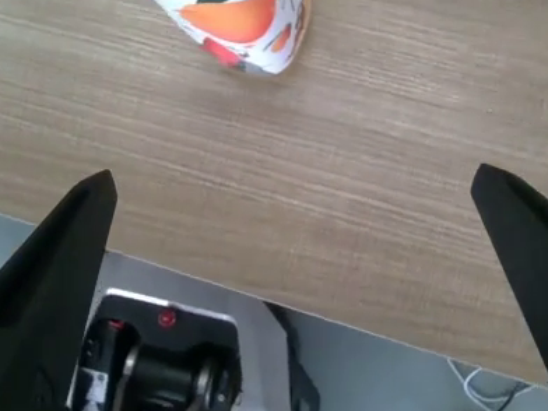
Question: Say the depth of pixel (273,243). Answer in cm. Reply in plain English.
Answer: From where the picture was taken, pixel (273,243) is about 28.6 cm away.

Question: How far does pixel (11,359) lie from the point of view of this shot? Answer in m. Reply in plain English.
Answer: The depth of pixel (11,359) is 0.069 m.

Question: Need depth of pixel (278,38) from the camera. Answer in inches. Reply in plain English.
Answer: From the viewpoint of this photo, pixel (278,38) is 8.9 in away.

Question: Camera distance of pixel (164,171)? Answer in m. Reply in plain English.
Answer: Along the camera's viewing axis, pixel (164,171) is 0.294 m out.

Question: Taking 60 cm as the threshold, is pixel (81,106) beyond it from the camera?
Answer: Nope

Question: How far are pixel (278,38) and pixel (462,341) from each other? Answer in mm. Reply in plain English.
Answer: The segment joining pixel (278,38) and pixel (462,341) has a length of 204 mm.

